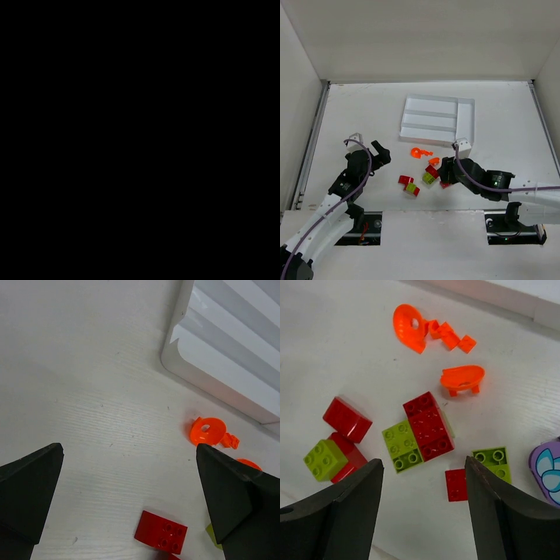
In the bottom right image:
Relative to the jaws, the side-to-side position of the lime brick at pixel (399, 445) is 2.7 centimetres to the left.
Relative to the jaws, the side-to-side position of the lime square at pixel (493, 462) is 6.0 centimetres to the right.
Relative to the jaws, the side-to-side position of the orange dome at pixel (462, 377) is 3.9 centimetres to the right.
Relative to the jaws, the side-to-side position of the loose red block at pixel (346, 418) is 9.5 centimetres to the left.
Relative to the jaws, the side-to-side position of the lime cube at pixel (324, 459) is 10.3 centimetres to the left.
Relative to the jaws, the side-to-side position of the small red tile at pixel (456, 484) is 3.0 centimetres to the right.
